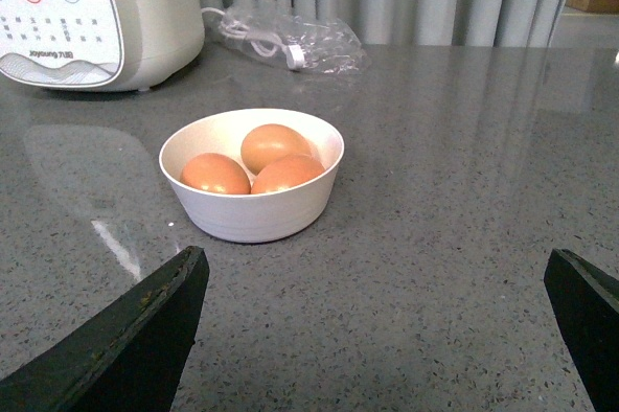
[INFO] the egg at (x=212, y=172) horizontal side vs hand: Left.
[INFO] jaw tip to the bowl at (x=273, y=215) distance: 5.7 in.
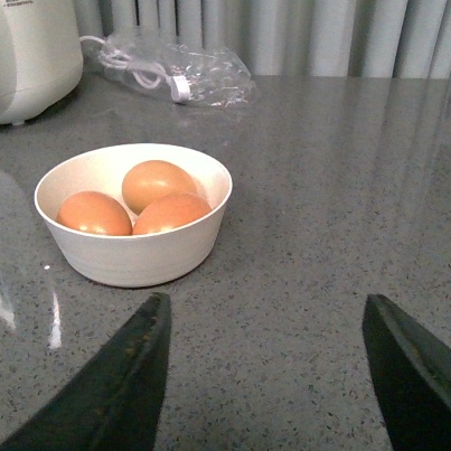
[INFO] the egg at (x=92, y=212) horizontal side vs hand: Left.
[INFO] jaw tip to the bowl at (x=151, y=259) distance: 5.7 in.
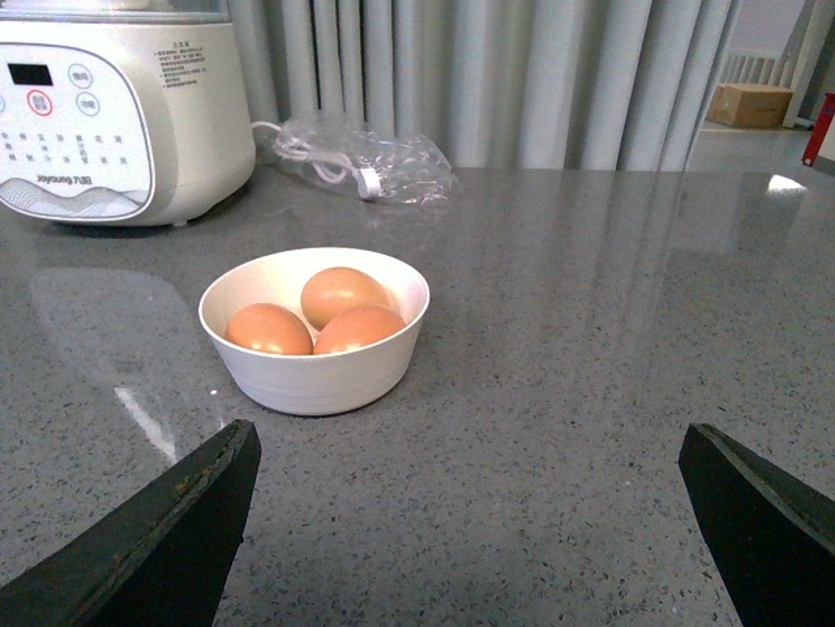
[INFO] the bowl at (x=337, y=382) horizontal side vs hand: Left.
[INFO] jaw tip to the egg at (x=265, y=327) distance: 6.9 in.
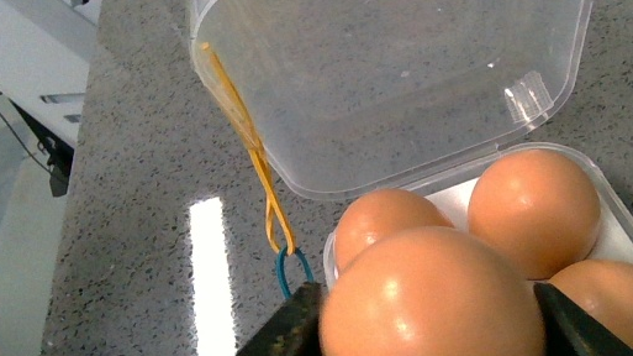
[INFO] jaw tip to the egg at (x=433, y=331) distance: 1.0 in.
